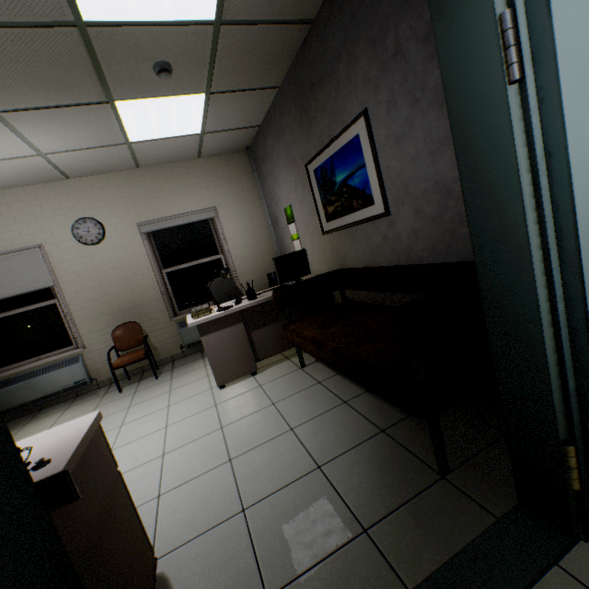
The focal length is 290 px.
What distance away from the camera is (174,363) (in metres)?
5.05

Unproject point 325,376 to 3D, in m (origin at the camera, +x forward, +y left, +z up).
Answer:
(3.03, -0.32, -0.85)

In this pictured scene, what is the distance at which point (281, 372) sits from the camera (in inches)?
136

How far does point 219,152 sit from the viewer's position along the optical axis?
17.0 ft

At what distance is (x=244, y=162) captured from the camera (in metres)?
5.52

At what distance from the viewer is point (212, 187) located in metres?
5.34

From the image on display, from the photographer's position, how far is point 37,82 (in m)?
2.52

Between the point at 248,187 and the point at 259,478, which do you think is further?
the point at 248,187

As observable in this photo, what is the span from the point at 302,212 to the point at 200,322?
2.09 m

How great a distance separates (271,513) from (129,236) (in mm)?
4743

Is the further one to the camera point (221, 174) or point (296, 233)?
point (221, 174)

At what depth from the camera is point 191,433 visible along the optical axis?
266cm

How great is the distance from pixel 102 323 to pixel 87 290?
0.58 m

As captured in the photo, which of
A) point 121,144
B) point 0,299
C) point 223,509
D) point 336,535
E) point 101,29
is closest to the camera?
point 336,535

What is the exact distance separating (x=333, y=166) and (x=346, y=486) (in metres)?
2.85

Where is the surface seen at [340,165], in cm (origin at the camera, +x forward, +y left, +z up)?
(300, -47, 132)

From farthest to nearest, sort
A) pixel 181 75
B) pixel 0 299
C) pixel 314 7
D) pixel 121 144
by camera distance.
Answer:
pixel 0 299
pixel 121 144
pixel 181 75
pixel 314 7

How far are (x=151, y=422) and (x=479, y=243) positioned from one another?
11.0 ft

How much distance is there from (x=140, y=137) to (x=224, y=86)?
1.41 m

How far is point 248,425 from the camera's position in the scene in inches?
99.9

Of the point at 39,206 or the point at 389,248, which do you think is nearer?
the point at 389,248

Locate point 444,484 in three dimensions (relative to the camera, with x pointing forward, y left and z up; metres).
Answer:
(1.50, -0.77, -0.97)

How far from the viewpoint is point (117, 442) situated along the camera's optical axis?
9.51 ft
